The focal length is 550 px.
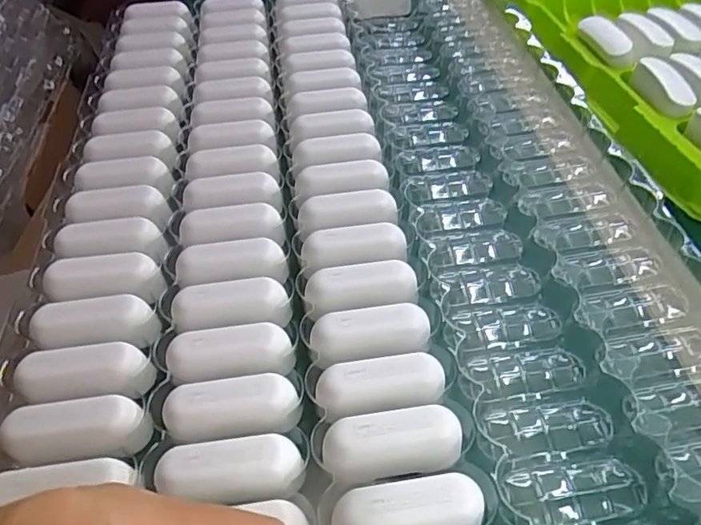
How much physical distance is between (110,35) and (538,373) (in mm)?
479

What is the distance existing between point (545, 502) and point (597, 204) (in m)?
0.208

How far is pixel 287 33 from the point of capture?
515 millimetres

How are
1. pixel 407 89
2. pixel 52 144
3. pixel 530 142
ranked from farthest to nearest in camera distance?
pixel 52 144 > pixel 407 89 > pixel 530 142

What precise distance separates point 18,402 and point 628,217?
0.370 meters

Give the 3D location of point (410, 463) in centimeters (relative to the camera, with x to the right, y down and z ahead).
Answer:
(2.6, 8.9, 24.4)

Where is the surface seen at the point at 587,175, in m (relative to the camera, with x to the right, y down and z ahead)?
(0.168, -0.062, 0.389)

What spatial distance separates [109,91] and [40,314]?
22.6 centimetres

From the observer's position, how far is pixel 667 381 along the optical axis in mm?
284

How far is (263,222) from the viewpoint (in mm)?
344

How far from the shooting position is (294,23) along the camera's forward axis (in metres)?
0.519

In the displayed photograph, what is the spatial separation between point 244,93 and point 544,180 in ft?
0.791

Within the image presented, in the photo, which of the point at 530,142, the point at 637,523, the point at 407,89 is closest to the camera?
the point at 637,523

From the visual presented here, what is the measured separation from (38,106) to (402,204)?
2.950 ft

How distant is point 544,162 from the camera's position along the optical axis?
0.405m

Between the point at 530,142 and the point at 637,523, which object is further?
the point at 530,142

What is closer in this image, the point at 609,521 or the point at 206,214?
the point at 609,521

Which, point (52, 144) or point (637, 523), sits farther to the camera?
point (52, 144)

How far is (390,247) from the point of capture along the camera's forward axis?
0.324m

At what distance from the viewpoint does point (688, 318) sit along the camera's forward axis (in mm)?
308

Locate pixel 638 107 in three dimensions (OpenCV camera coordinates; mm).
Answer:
(216, -116, 412)

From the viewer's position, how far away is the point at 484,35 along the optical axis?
52.7cm

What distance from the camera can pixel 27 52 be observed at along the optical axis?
101.3cm
